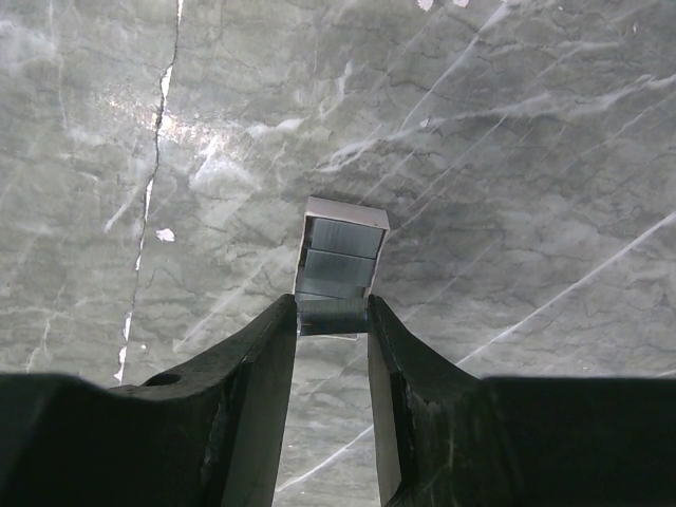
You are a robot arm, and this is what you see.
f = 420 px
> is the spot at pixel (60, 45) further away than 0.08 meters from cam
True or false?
True
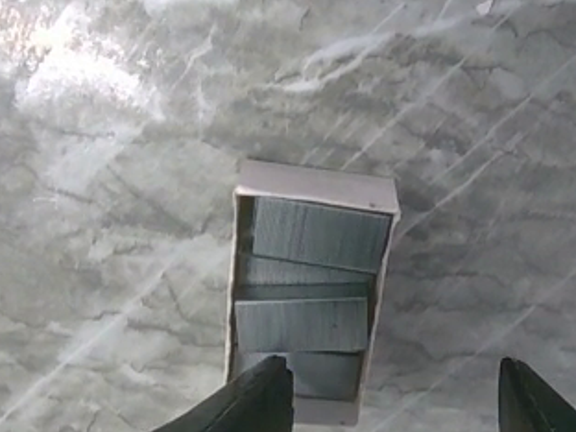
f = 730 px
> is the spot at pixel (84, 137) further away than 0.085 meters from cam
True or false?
True
